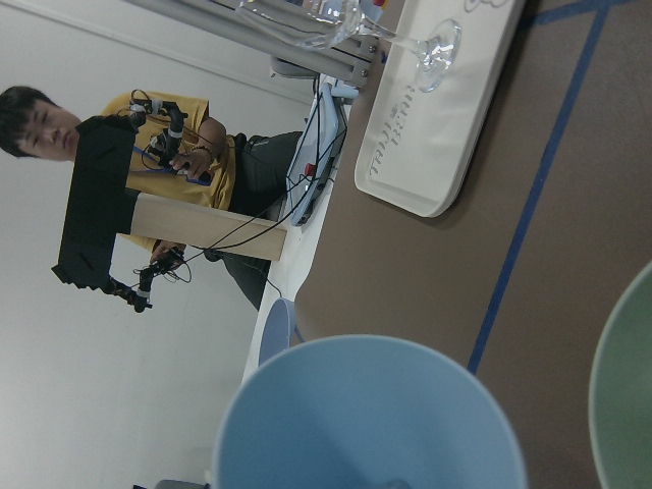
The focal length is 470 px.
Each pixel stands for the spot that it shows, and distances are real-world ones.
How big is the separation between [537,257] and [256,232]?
1.042 m

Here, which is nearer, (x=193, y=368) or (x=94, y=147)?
(x=94, y=147)

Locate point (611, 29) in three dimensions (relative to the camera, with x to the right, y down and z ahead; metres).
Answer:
(0.167, -0.128, 0.276)

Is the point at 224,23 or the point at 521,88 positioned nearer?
the point at 521,88

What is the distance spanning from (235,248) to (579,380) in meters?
1.101

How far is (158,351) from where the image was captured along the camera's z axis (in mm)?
2612

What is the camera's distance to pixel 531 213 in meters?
0.307

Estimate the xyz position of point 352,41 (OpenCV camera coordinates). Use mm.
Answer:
(34, -268, 617)

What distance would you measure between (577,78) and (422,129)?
0.605 feet

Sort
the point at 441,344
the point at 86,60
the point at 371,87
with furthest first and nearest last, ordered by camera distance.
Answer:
the point at 86,60, the point at 371,87, the point at 441,344

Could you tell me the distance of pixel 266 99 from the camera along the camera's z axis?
8.155 feet

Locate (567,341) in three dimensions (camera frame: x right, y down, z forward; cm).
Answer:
(13.4, 5.2, 26.3)

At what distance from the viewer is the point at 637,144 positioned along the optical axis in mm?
246

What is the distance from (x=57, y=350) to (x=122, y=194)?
66.86 inches

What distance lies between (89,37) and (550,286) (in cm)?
248.4

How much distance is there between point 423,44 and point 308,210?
67.4 cm

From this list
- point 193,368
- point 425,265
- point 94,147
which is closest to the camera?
point 425,265

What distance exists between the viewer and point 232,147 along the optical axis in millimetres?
1690

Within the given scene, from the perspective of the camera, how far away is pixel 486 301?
1.089ft

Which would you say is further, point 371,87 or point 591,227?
point 371,87

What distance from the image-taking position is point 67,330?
2.445m

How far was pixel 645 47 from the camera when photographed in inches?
9.96

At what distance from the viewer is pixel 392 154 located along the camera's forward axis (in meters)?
0.517
